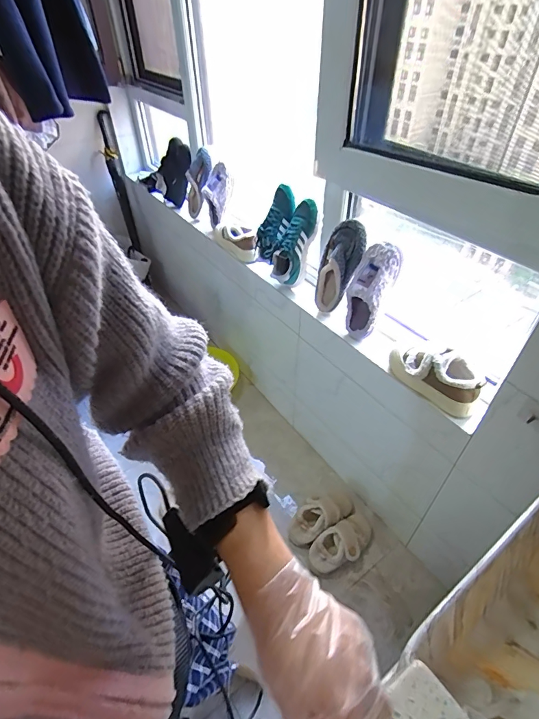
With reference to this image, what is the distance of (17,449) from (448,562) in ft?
4.145

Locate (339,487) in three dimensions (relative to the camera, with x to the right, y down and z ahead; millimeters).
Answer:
(251, 456, 1401)

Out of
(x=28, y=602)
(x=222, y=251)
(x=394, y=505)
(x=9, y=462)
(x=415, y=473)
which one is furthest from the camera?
(x=222, y=251)

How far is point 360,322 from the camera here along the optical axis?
1105 millimetres

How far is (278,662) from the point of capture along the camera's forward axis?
10.85 inches

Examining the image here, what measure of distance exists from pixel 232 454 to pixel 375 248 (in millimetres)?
816

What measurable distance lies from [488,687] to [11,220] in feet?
2.159

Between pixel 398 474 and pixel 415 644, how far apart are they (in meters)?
0.778

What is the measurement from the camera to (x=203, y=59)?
52.28 inches

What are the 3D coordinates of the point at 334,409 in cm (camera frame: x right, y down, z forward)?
(21.8, 16.9, 132.1)

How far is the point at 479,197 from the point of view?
71.9 cm

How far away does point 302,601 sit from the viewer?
29.8 centimetres

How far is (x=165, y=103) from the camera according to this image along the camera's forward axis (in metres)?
1.630

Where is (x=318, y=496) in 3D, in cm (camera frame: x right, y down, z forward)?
(16.4, 45.7, 131.4)

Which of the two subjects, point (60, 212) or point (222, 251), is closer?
point (60, 212)

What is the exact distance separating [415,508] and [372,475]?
0.536 ft

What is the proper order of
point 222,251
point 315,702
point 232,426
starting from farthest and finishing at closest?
point 222,251
point 232,426
point 315,702

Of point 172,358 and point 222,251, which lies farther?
point 222,251

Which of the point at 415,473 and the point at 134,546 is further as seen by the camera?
the point at 415,473

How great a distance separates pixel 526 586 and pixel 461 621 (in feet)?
0.448

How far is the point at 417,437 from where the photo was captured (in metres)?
1.032

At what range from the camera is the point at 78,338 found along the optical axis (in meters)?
0.239

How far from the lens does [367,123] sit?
38.54 inches
